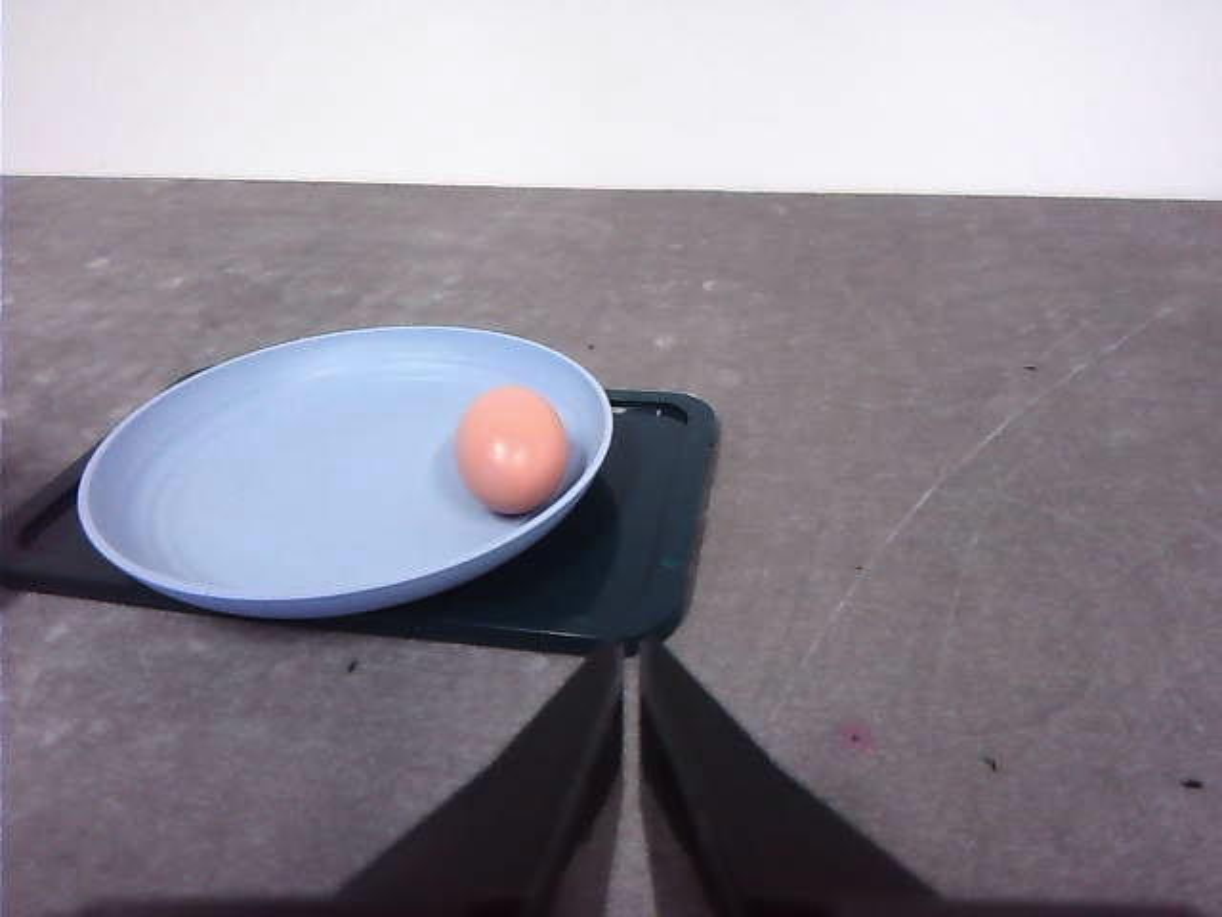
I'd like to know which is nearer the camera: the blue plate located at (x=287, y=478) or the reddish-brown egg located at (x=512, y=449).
reddish-brown egg
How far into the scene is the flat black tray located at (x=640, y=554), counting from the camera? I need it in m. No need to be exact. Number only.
0.32
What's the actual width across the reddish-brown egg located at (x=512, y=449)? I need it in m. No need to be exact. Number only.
0.04
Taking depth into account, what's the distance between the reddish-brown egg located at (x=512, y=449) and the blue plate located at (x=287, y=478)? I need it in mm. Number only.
112
